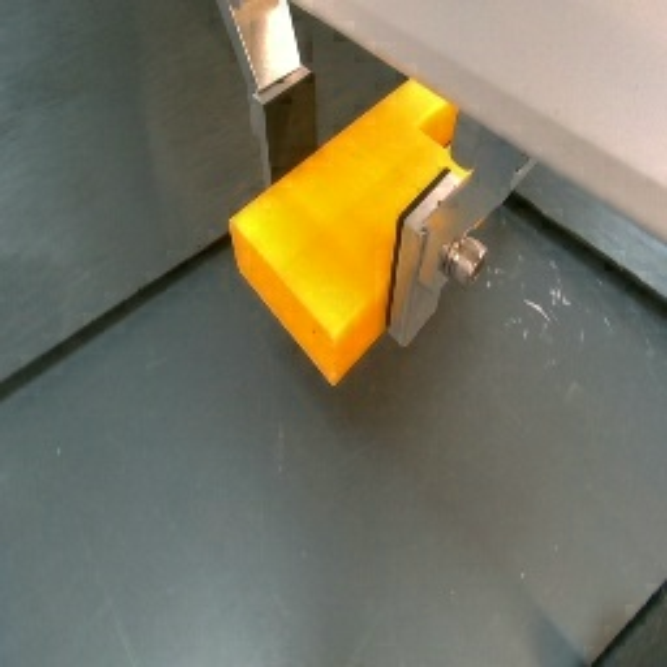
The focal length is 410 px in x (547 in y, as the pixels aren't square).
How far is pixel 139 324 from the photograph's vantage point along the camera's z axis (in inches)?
7.89

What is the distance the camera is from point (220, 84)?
21.3cm

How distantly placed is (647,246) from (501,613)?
160 mm

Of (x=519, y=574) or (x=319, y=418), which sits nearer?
(x=519, y=574)

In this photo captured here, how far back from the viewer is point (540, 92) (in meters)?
0.06

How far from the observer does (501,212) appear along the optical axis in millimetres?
245

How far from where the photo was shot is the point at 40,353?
180 mm

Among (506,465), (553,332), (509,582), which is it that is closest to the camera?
(509,582)

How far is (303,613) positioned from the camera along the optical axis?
14.2 cm

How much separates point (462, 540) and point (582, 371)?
9.1 cm

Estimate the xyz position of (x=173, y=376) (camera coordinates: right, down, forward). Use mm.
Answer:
(-70, 15, 187)

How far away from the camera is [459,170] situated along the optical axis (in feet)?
0.49

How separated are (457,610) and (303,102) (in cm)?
14.9

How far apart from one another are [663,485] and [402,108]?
160 millimetres

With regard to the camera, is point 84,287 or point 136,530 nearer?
point 136,530

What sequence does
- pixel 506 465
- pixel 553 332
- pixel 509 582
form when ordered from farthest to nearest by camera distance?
1. pixel 553 332
2. pixel 506 465
3. pixel 509 582

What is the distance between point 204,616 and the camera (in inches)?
5.55

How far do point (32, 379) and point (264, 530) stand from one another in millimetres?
122

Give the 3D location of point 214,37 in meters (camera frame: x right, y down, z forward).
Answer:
(-0.058, -0.116, 0.210)

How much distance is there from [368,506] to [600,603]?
0.282ft

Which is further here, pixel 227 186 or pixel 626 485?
pixel 227 186

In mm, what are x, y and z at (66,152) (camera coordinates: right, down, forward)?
(-117, -61, 181)

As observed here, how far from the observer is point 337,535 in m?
0.15
